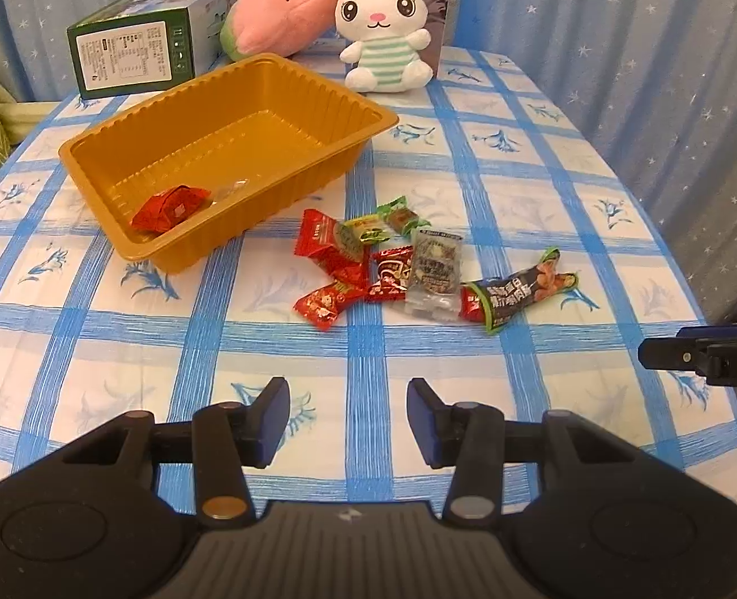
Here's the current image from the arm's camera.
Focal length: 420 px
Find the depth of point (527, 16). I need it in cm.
about 65 centimetres
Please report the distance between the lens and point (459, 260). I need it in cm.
about 33 centimetres
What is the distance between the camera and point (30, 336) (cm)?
about 26 centimetres
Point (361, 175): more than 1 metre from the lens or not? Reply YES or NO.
NO
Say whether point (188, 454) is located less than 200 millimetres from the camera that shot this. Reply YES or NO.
YES
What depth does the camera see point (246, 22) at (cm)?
about 50 centimetres
